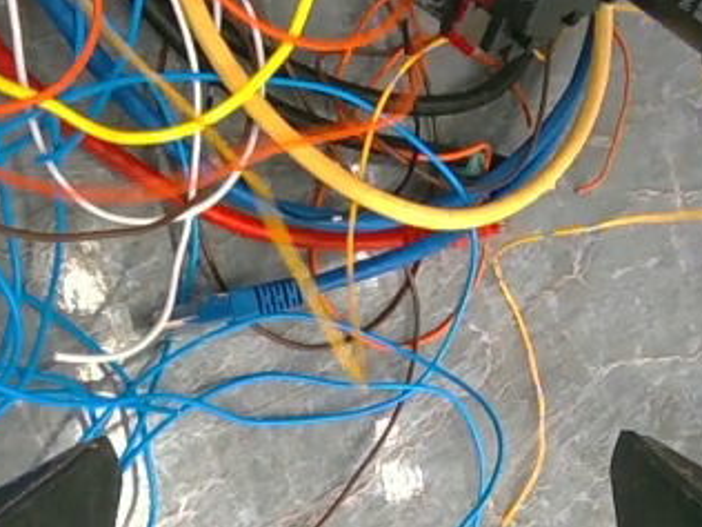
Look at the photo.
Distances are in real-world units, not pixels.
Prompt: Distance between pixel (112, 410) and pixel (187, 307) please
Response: Best guess: 3.5 centimetres.

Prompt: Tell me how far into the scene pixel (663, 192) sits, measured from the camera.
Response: 37.2 centimetres.

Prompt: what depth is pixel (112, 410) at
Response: Looks like 23.4 centimetres.

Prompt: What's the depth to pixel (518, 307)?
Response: I'd estimate 32.7 centimetres.

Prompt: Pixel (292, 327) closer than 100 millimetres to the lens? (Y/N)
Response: N.

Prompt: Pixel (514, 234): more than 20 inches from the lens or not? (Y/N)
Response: N.

